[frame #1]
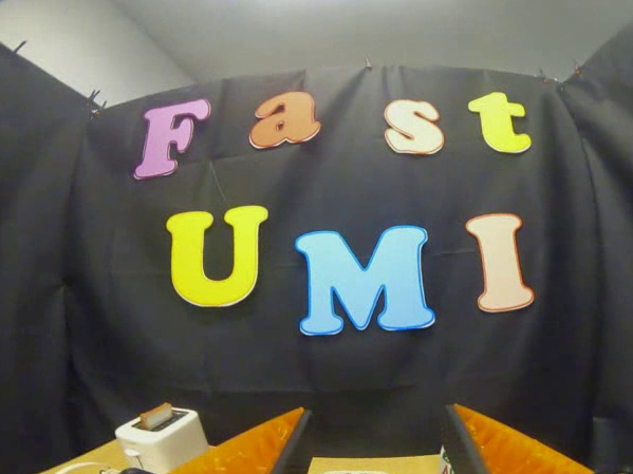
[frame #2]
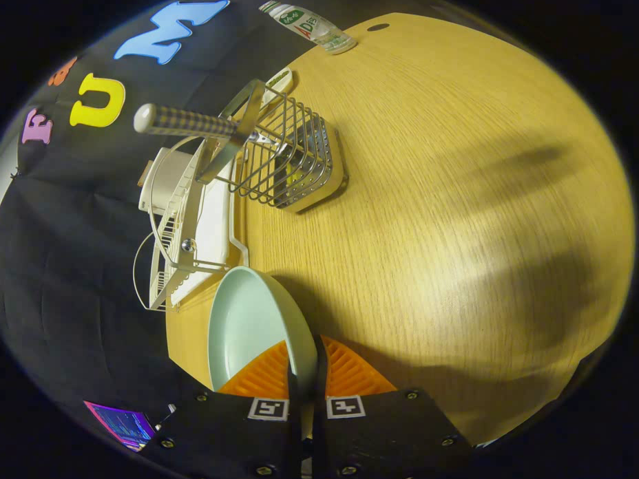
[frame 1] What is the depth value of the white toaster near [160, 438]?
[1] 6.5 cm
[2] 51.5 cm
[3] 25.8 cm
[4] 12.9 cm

[2]

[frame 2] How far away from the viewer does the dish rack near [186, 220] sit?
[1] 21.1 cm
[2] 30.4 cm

[1]

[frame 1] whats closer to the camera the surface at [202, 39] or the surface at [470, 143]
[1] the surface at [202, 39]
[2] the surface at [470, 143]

[2]

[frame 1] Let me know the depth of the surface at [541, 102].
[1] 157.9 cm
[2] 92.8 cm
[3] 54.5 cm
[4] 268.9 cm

[2]

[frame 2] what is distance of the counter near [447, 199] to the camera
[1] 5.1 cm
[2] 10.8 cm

[2]

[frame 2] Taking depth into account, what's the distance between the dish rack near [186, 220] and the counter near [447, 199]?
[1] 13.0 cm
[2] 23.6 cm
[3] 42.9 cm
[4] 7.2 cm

[2]

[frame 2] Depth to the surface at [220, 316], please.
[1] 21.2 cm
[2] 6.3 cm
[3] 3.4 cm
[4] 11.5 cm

[1]

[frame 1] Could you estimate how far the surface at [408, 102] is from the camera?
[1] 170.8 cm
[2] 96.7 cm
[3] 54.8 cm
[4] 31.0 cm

[2]

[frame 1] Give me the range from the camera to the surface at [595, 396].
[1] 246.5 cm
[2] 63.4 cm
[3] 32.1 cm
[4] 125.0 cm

[2]

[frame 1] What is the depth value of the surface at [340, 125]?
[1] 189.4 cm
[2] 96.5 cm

[2]

